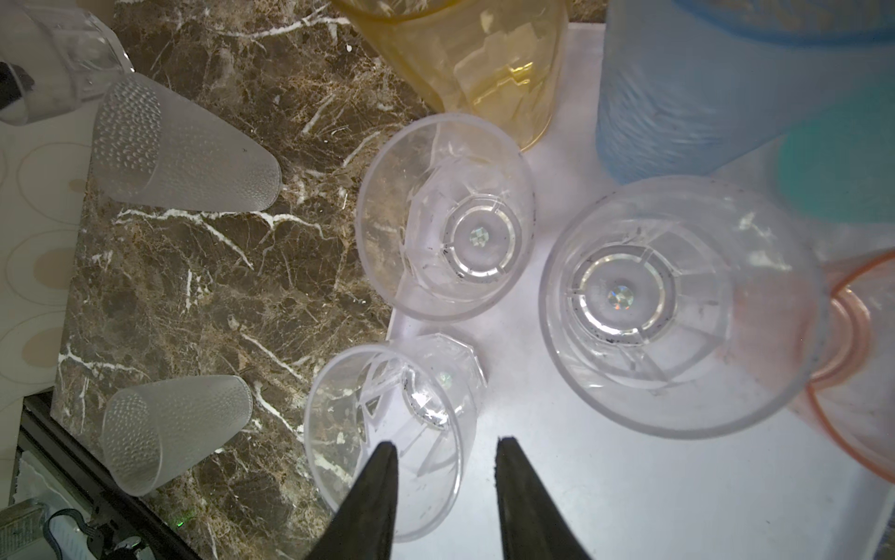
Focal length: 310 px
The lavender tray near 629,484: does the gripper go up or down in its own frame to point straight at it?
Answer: Down.
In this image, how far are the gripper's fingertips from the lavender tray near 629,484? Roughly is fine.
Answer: ~16 cm.
